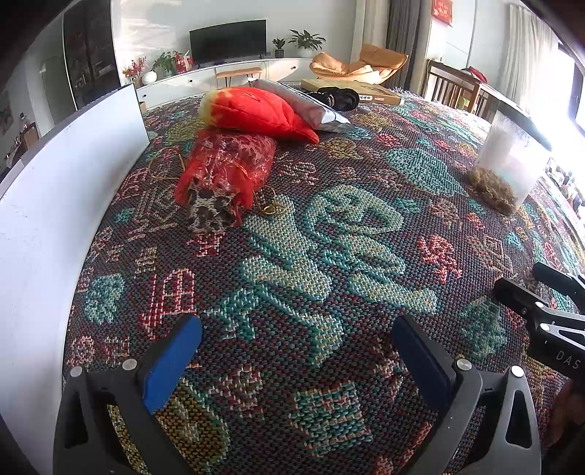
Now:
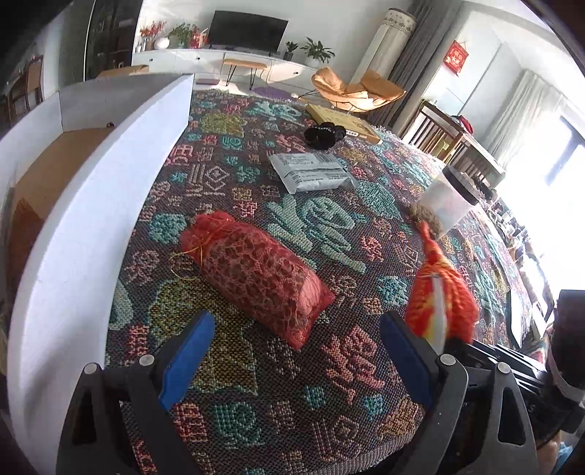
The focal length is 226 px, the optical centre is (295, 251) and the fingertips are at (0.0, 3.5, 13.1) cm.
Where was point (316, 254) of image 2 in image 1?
[341, 302]
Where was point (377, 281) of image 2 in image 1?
[459, 319]
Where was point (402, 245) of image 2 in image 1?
[479, 236]
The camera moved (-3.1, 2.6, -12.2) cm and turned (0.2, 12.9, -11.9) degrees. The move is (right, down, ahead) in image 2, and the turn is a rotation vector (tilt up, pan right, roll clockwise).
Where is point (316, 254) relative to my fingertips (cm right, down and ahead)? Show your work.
Match in image 1: (341, 302)
Lens distortion: small
With the camera's turn undone = (341, 302) rotated by (-0.2, -12.9, 11.9) degrees = (279, 305)
Shift in y = 305 - 254 = 51 px
Pixels from centre = 305 - 251 = 54 px
Depth = (focal length × move down - pixels from centre × move ahead) / shift = (226 × 2.6 - 54 × (-12.2)) / 51 = (587.6 - (-658.8)) / 51 = 1246.4 / 51 = 24.4 cm
Right of the camera = (x - centre x) × depth / focal length = (316 - 295) × 24.4 / 226 = 2.3 cm
Down from the camera = (y - centre y) × depth / focal length = (254 - 251) × 24.4 / 226 = 0.3 cm
From the fingertips = (right, down, depth) - fingertips = (2.3, 0.3, 24.4) - (0.0, 3.5, 13.1) = (2.3, -3.2, 11.3) cm
Between the fingers? no
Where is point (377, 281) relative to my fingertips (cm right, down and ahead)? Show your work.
Match in image 1: (459, 319)
Lens distortion: too large to triangulate
Depth by eye ≈ 25.2 cm
Right of the camera ≈ 9.7 cm
Down from the camera ≈ 3.5 cm
From the fingertips = (right, down, depth) - fingertips = (9.7, 3.5, 25.2) - (0.0, 3.5, 13.1) = (9.7, 0.0, 12.1) cm
Between the fingers? no
